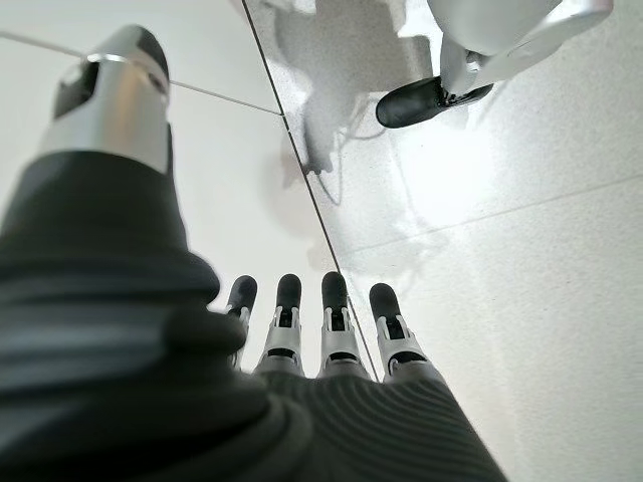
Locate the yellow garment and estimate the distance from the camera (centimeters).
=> I can't find the yellow garment in this picture.
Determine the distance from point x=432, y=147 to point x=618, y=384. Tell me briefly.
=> distance from point x=432, y=147 to point x=618, y=384 is roughly 55.2 cm
